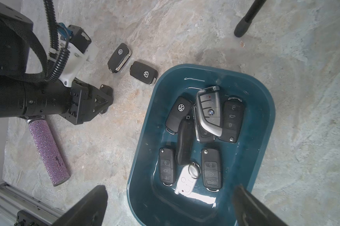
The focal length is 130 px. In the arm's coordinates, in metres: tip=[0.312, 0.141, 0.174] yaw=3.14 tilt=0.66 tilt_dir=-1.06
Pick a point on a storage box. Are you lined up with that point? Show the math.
Storage box: pixel (270, 114)
Where the gripper would land if lowered vertically: (199, 155)
Error right in the picture: about 0.093 m
Error up in the picture: about 0.059 m
Picture right, in the arm's axes = (cos(yaw), sin(yaw)) = (cos(3.14), sin(3.14)) = (-1.000, 0.002)
Picture up, in the arm's axes = (-sin(yaw), cos(yaw)) = (-0.002, -1.000)
Move = error right * picture right + error up * picture up = 0.093 * (-1.000, 0.002) + 0.059 * (-0.002, -1.000) = (-0.093, -0.059) m
Goal = tip + move = (0.312, 0.141) + (-0.093, -0.059) = (0.219, 0.082) m
Distance to move = sqrt((-0.093)^2 + (-0.059)^2) = 0.110 m
Lined up (within 0.02 m)? 0.110 >= 0.02, so no
